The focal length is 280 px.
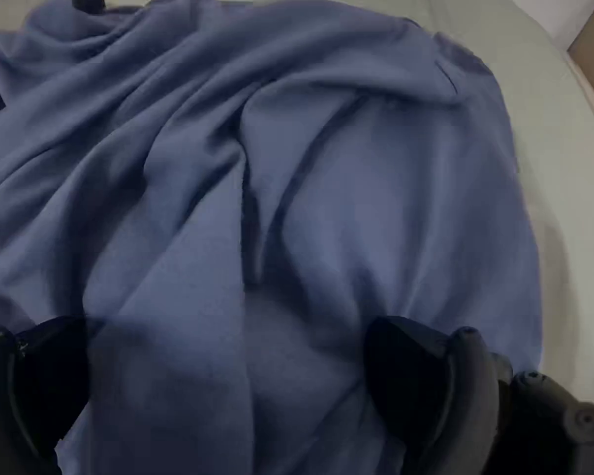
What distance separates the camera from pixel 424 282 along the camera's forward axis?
0.11m

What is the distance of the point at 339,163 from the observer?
10.2cm

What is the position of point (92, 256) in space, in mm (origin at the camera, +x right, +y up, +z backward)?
(-73, -10, -84)

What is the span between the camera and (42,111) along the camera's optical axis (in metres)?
0.07

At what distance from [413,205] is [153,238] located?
0.323 ft

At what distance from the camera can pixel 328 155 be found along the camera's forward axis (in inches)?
3.97

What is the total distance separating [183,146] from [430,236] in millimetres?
99

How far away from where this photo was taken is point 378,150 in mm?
108

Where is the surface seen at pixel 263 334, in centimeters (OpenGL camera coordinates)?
(-1.0, -3.2, -9.0)

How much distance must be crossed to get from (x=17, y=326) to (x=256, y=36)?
0.516 ft

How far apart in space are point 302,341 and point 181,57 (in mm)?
114

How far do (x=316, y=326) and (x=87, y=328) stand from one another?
0.08m

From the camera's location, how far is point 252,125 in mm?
92

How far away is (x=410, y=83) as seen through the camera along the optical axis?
108 millimetres

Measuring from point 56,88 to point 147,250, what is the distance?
0.09m

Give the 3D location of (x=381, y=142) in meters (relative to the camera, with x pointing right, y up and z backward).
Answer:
(0.036, 0.037, -0.109)

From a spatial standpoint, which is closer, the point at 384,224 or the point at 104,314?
the point at 104,314

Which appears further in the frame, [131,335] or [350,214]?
[350,214]

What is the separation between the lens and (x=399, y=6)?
0.615ft

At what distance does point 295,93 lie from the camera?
97 millimetres
